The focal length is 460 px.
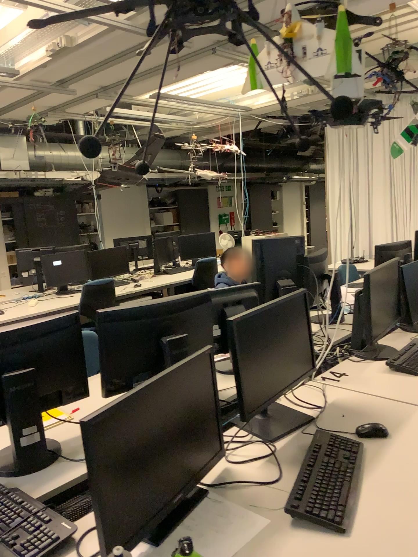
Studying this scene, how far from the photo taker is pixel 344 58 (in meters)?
1.43

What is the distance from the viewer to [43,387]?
1697 mm

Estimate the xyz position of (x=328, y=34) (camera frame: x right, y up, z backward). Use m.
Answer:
(0.39, 0.77, -1.49)

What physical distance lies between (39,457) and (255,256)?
5.24 feet

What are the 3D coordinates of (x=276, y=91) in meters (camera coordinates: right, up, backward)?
(0.24, 0.65, -1.65)

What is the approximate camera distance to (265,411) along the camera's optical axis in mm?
1855

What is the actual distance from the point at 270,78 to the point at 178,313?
3.24 ft

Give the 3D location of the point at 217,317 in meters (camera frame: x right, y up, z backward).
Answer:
(0.05, -0.23, -2.38)

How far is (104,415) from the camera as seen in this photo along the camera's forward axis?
108 centimetres

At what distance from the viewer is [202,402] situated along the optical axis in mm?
1456

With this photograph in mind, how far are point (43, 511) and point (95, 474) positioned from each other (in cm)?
39

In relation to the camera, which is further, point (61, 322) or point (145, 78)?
point (145, 78)

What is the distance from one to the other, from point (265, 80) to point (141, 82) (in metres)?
3.27

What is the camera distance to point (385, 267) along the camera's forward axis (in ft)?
8.43

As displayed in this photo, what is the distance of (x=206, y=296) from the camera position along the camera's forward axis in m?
2.23

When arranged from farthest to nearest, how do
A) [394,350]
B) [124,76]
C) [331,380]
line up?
1. [124,76]
2. [394,350]
3. [331,380]

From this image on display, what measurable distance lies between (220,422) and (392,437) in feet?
2.00

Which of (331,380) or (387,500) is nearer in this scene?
(387,500)

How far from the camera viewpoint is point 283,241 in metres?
2.83

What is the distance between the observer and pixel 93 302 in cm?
454

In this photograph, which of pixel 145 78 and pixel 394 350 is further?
pixel 145 78

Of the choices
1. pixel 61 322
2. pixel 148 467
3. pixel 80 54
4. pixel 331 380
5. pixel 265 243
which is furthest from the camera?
pixel 80 54

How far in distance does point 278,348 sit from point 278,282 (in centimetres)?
102
